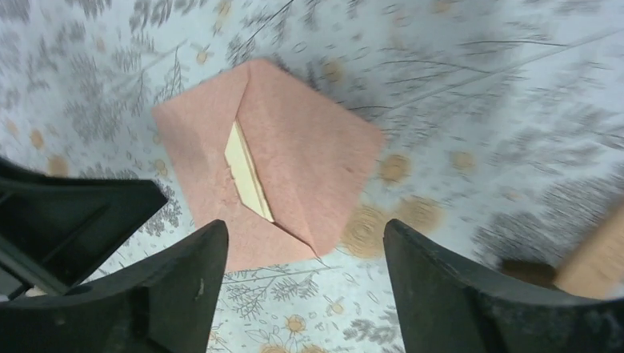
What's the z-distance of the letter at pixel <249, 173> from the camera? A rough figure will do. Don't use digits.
eleven inches
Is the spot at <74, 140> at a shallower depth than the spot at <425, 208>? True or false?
false
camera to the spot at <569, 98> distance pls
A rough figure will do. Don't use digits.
eight inches
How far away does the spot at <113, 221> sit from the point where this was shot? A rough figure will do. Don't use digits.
nine inches
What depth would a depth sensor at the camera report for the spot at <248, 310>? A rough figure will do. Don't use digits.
thirteen inches
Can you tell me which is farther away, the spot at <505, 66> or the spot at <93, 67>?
the spot at <93, 67>
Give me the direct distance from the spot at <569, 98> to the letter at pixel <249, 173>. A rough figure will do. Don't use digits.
nine inches
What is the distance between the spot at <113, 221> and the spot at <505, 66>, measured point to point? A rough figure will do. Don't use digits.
ten inches
